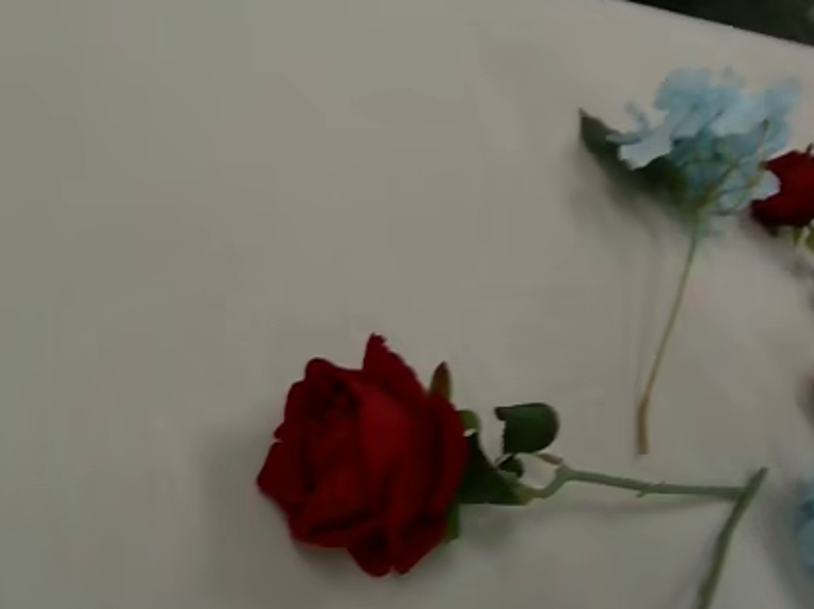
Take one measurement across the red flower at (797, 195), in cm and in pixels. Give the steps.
Real size ≈ 6.5 cm
Edge pixels: (797, 151), (797, 225)
Size in pixels = 225 - 151 = 74 px
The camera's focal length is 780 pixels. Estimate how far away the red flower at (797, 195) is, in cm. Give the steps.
Depth = focal length · real size / size in pixels = 780 · 6.5 / 74 = 68.5 cm
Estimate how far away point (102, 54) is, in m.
0.40
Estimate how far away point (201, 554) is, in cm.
29.3
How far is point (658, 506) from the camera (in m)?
0.44
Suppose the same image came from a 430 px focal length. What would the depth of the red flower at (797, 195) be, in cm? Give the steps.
Depth = focal length · real size / size in pixels = 430 · 6.5 / 74 = 37.8 cm
